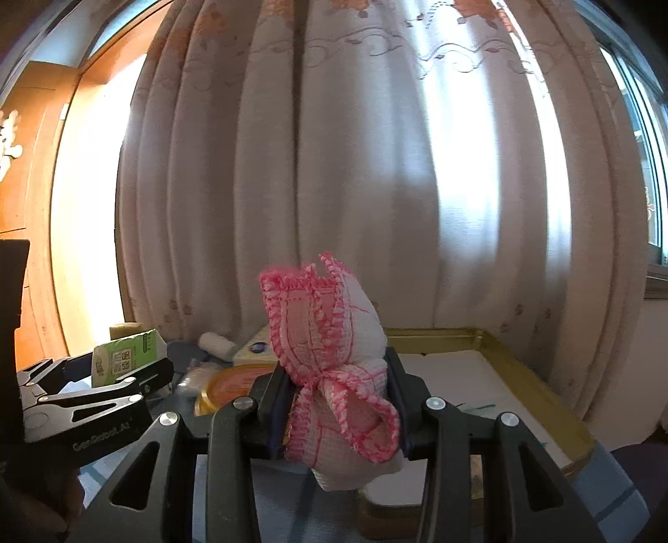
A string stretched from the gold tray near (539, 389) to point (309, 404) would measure 10.4 in.
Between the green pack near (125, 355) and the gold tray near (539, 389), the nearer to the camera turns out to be the green pack.
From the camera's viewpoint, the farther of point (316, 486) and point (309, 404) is point (316, 486).
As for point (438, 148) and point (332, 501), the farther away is point (438, 148).
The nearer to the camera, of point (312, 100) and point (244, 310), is point (312, 100).
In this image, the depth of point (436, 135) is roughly 11.8 in.
